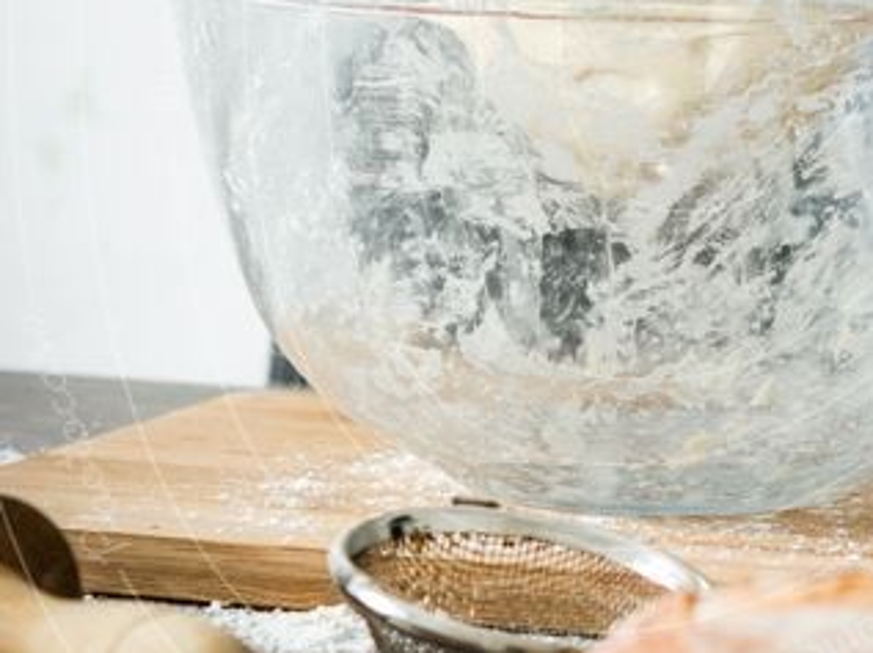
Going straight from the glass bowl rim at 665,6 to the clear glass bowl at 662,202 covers 0.077 metres.
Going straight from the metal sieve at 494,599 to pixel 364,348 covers 0.084 metres.
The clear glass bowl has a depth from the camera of 0.813 metres.
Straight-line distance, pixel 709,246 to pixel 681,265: 0.009 metres.
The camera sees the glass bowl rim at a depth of 0.750 metres.
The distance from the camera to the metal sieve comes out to 0.773 metres.
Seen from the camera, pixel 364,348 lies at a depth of 0.828 metres.
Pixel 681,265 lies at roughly 0.807 metres from the camera.
